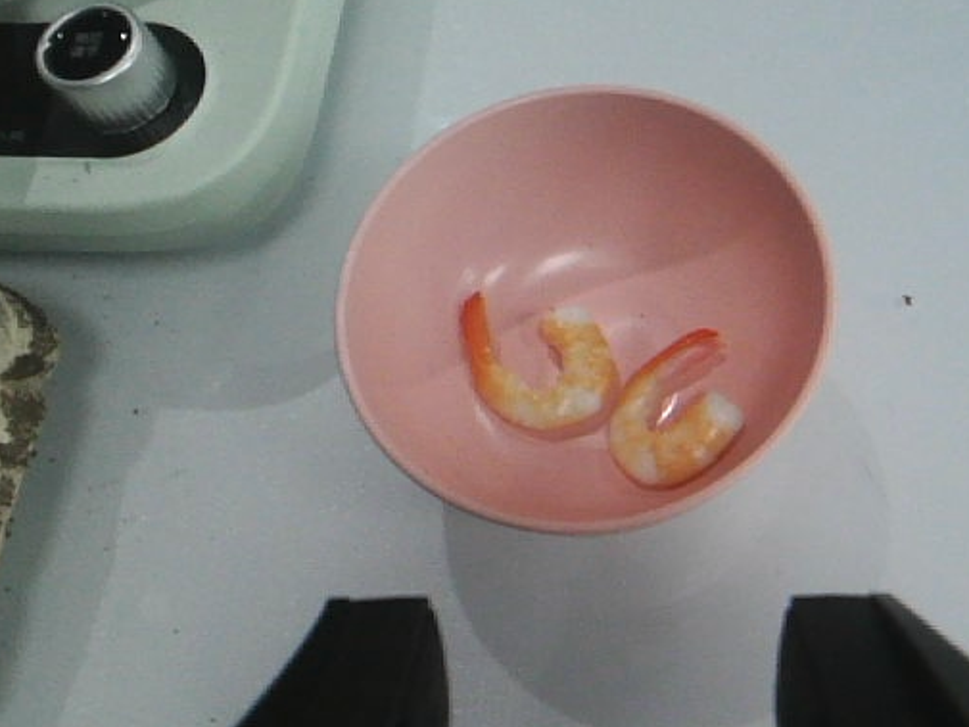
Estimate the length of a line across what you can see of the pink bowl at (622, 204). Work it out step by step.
Physical span: about 13.5 cm
Opposite edges: (338, 310), (831, 310)
Span in pixels = 831 - 338 = 493 px
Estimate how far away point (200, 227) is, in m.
0.30
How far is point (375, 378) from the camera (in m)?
0.26
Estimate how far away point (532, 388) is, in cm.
30.3
